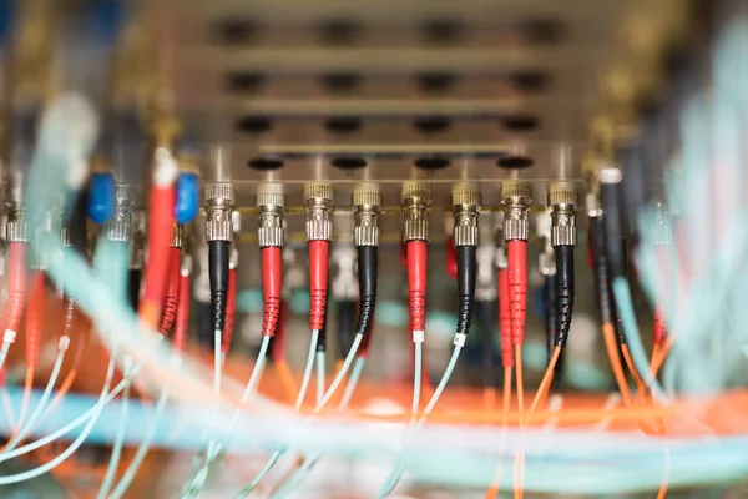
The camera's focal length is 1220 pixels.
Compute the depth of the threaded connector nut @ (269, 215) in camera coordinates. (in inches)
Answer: 14.8in.
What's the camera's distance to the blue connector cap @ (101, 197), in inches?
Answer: 14.2in.
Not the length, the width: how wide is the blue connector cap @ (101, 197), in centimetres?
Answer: 0.7cm.
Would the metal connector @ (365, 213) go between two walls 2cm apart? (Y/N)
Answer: Y.
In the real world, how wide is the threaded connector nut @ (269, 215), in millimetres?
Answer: 8mm.
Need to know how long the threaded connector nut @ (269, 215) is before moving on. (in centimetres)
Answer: 1.9cm.
